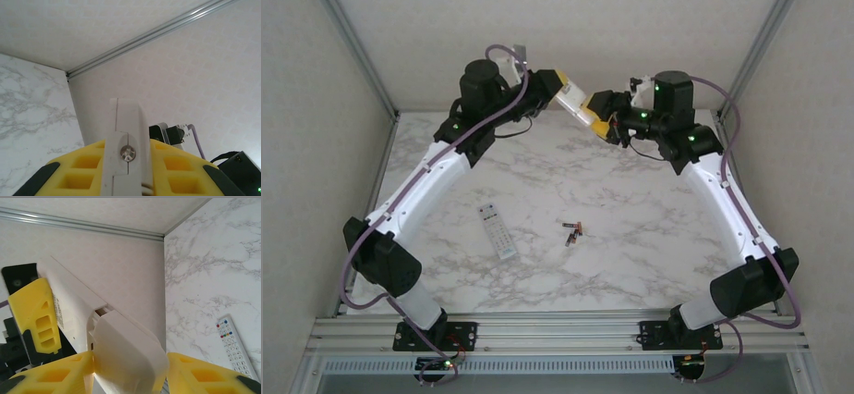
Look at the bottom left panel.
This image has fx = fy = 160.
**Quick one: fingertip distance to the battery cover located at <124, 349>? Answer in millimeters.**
31 mm

